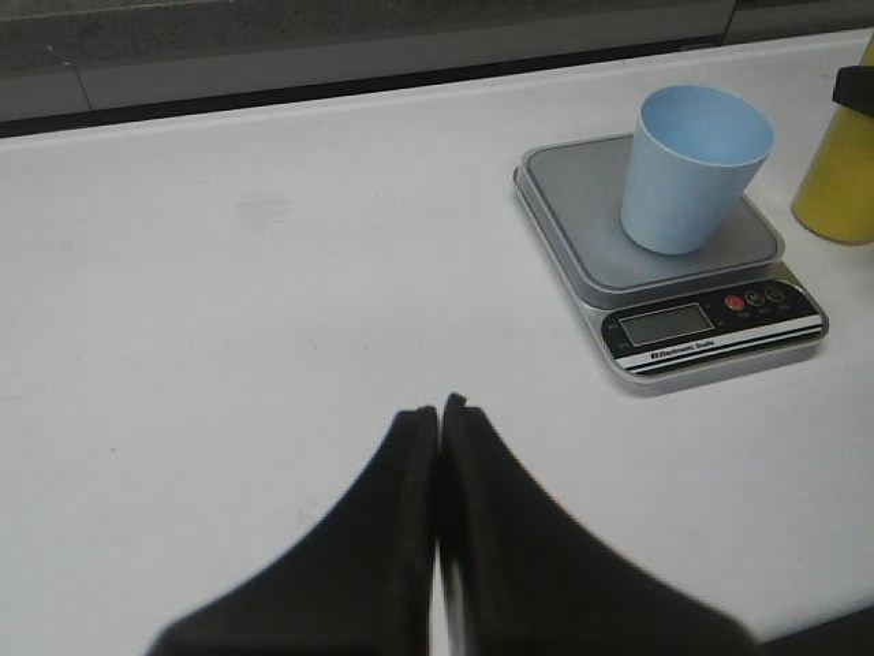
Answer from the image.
width across the cup located at 702,142: 3 inches
viewer distance to the scale located at 669,317: 16 inches
camera-to-cup located at 702,142 distance: 17 inches
the scale located at 669,317 to the cup located at 702,142 dist: 4 inches
